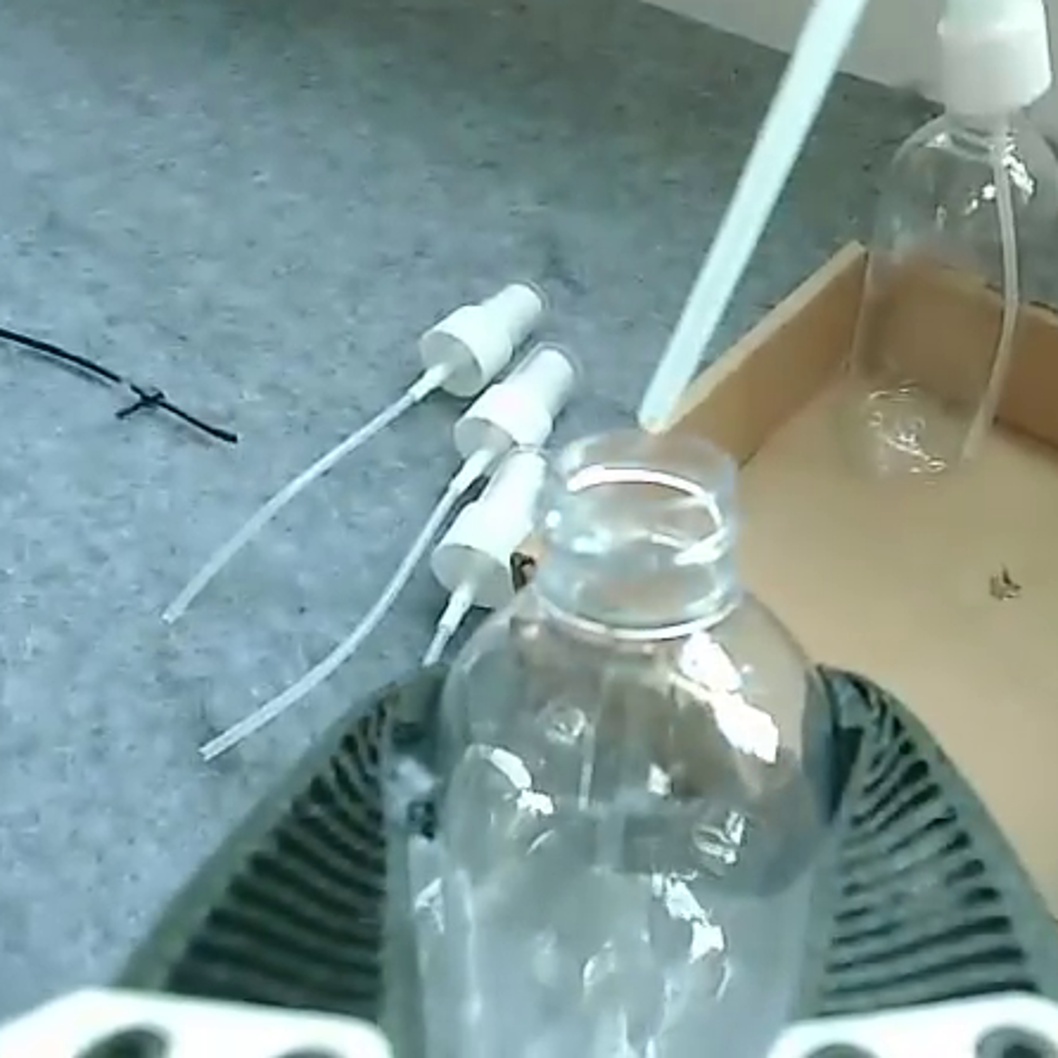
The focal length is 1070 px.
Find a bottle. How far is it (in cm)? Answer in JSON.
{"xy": [634, 736], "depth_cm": 9.6}
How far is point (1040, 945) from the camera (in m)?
0.081
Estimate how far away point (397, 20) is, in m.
0.485
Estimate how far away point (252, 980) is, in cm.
7.5
